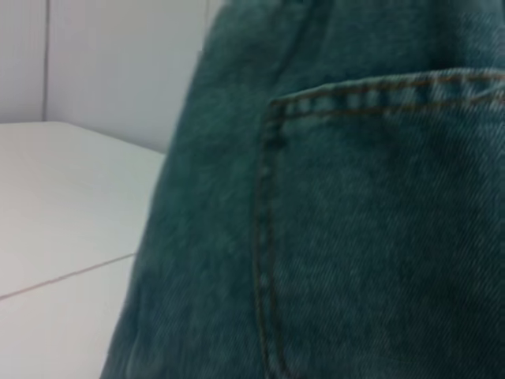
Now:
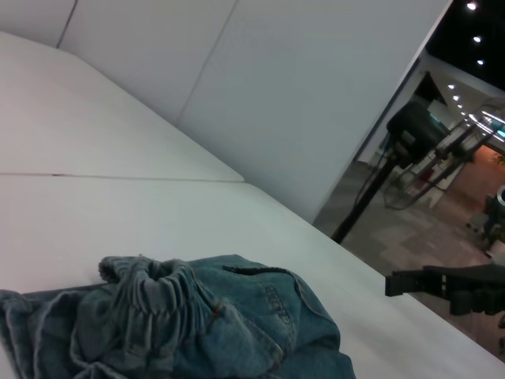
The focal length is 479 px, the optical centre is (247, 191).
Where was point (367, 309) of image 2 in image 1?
out of view
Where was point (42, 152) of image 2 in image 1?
out of view
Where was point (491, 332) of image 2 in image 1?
out of view
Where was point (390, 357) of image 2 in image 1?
out of view
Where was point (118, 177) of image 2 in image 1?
[78, 269]
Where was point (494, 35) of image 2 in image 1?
out of view
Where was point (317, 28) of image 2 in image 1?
out of view
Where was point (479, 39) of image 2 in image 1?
out of view
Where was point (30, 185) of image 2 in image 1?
out of view
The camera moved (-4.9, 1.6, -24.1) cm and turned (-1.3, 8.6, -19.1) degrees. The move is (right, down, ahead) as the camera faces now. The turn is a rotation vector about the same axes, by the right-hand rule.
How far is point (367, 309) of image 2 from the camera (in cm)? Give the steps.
In image 1: out of view, so can't triangulate
Estimated depth ≈ 65.5 cm
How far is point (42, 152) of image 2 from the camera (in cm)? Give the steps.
In image 1: out of view, so can't triangulate
Estimated depth ≈ 57.9 cm
